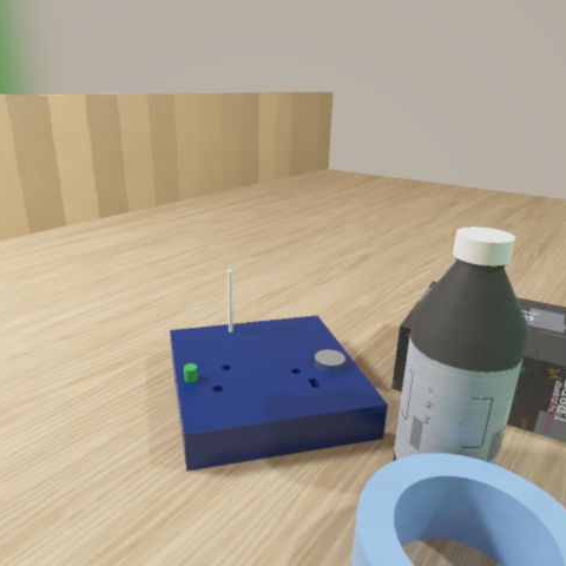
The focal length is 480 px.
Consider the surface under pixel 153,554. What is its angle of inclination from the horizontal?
0°

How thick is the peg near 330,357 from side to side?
2.5 cm

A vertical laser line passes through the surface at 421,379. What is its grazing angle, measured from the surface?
0°

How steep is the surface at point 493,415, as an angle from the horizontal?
90°

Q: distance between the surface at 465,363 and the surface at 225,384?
18.1 cm

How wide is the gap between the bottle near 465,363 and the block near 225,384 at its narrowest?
1.5 cm

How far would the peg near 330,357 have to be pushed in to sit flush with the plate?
0.7 cm

